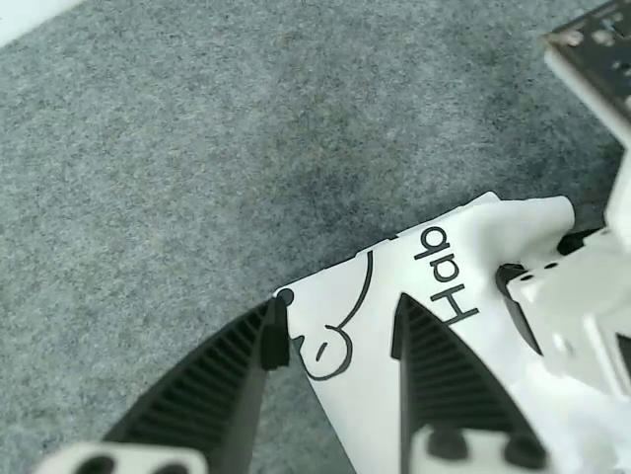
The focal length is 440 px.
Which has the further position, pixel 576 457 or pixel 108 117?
pixel 108 117

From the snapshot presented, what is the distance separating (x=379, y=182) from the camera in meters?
0.253

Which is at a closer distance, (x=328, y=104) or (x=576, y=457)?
(x=576, y=457)

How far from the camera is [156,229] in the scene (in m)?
0.251

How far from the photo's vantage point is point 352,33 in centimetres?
27.3

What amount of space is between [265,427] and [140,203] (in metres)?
0.140

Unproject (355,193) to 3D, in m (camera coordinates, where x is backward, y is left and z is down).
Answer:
(-0.252, -0.023, -0.026)

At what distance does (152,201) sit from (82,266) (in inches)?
2.03

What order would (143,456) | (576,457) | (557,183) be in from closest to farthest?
(143,456) < (576,457) < (557,183)

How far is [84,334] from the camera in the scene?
0.241 m

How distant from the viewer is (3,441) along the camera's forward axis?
230 mm

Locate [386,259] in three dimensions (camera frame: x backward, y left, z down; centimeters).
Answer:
(-23.0, -3.8, 1.1)

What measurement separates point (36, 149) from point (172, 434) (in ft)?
0.807

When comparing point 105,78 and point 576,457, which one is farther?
point 105,78

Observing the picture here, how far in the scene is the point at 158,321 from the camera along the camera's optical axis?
241mm

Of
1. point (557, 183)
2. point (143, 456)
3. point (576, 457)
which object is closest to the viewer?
point (143, 456)

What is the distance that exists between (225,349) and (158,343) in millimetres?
150

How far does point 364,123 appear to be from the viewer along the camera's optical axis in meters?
0.261

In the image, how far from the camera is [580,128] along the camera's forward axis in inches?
10.09

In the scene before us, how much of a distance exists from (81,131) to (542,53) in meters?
0.279

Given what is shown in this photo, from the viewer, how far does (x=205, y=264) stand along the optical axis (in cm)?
24.6

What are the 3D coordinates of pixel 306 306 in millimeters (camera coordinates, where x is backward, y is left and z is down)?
(-236, 4, 36)

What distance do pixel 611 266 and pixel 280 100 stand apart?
19.0 centimetres
